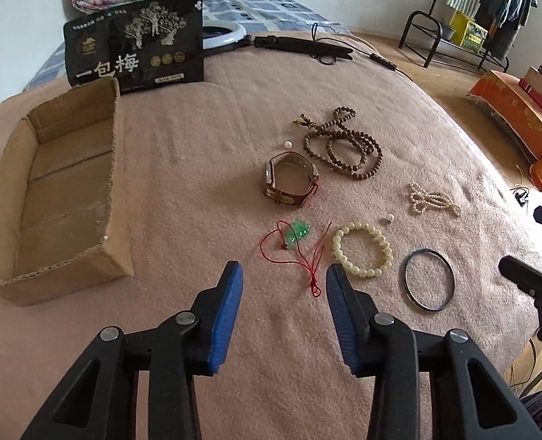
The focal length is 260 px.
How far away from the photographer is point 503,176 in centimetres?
84.9

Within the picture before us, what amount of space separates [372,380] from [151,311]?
0.191 meters

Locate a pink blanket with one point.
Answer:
(197,173)

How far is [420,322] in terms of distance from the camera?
203 mm

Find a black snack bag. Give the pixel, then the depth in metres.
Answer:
[134,45], 0.288 metres

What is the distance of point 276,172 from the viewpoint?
0.274 metres

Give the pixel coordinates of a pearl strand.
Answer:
[432, 199]

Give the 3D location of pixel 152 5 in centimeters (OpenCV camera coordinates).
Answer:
(-17.9, -30.6, 24.9)

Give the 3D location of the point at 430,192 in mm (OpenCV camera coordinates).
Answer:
(203, -32, 284)

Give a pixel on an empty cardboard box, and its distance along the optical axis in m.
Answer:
(58, 191), 0.230 m

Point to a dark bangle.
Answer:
(429,279)

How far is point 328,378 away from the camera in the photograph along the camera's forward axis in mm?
176

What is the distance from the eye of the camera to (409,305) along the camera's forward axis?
0.692 feet

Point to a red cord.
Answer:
(314, 282)

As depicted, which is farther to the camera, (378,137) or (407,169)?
(378,137)

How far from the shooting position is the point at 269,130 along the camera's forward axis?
0.311 metres

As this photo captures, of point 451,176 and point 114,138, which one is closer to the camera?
point 114,138

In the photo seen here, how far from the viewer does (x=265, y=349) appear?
0.610 feet

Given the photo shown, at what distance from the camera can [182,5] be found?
10.49 inches

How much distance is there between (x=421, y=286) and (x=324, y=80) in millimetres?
365

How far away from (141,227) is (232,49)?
40.8 centimetres

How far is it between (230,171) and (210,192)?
3.3 centimetres

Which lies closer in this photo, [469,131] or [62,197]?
[62,197]
